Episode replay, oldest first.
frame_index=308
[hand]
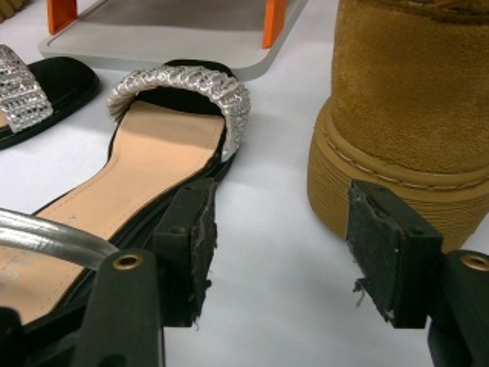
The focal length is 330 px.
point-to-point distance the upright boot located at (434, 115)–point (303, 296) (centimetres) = 9
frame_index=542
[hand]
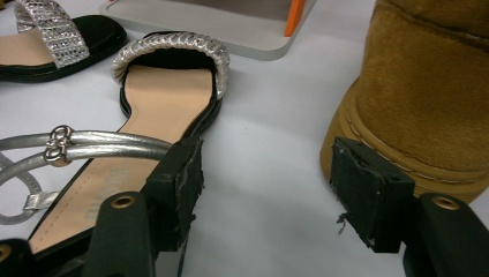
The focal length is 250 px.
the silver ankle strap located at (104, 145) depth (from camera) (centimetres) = 9
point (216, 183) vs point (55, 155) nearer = point (55, 155)
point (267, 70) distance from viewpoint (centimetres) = 24
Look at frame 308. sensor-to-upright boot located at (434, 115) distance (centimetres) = 11
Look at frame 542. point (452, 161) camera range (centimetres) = 11
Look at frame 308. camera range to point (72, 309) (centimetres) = 7
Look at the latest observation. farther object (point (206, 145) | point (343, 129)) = point (206, 145)
